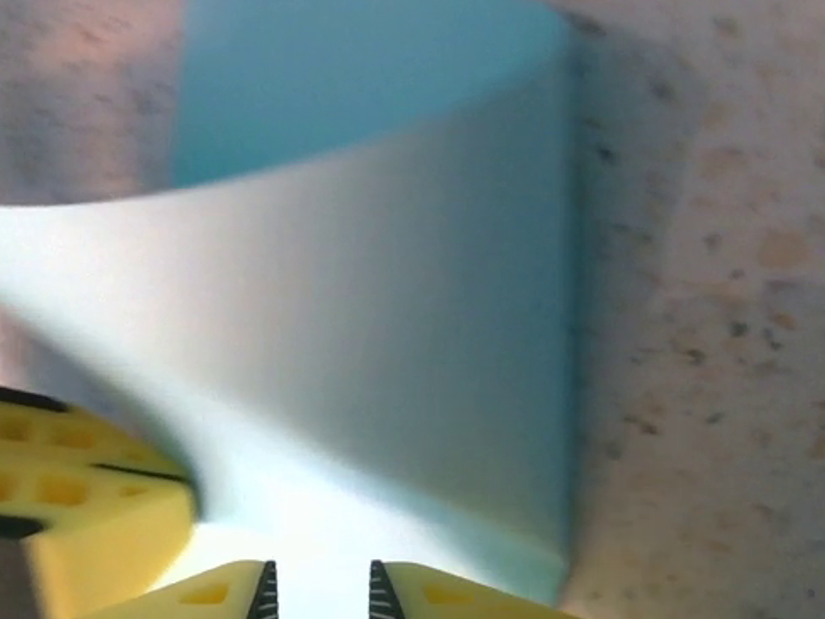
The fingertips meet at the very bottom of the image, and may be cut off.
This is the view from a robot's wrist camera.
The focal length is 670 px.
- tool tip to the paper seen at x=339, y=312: 0.042 metres
